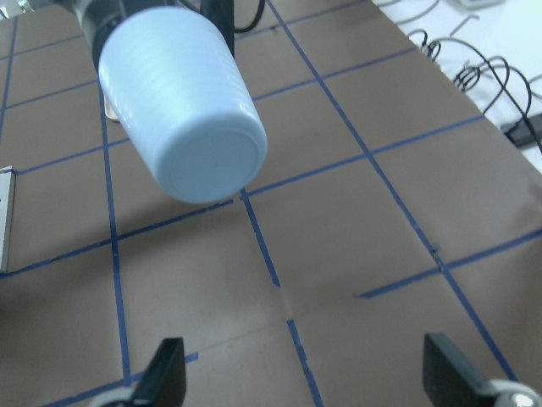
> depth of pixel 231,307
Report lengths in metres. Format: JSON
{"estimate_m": 0.587}
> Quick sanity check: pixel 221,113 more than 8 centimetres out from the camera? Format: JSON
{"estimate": true}
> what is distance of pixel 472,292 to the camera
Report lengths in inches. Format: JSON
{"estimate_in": 21.9}
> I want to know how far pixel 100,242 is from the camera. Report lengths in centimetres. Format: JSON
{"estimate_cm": 68.6}
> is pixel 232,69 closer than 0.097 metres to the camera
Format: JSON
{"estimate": false}
